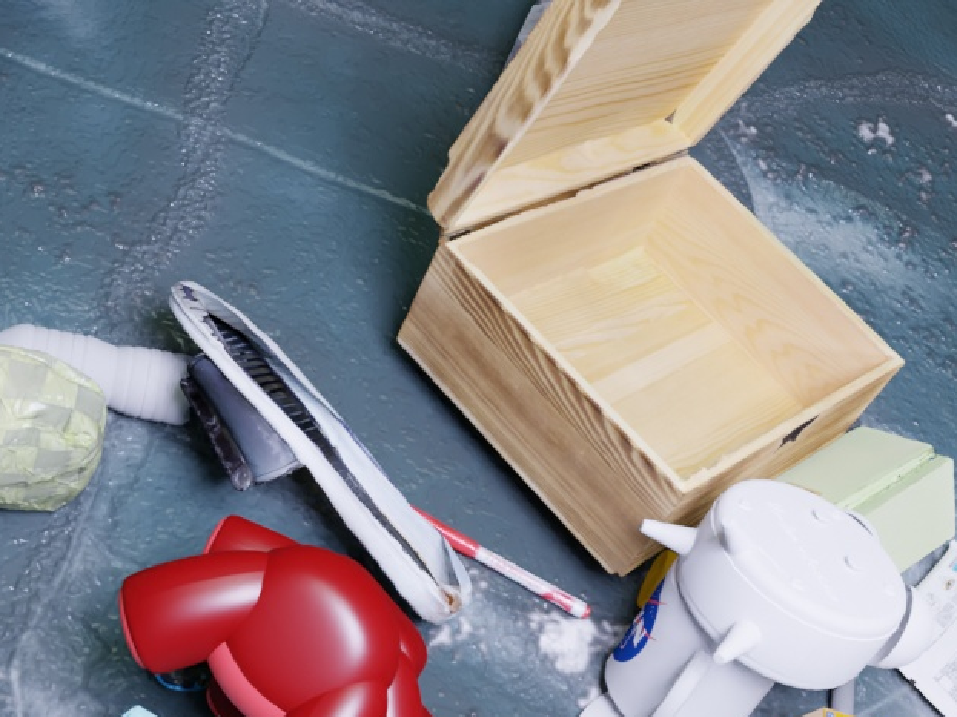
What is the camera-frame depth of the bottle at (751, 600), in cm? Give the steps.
Edges: (663, 598), (853, 622)
Real size across the line of sight ≈ 12.7 cm
Apparent size = √((853 − 663)² + (622 − 598)²) = 192 px
Focal length ≈ 1410 px
Distance from the camera = focal length × real size ÷ apparent size = 1410 × 12.7 ÷ 192 = 93.3 cm
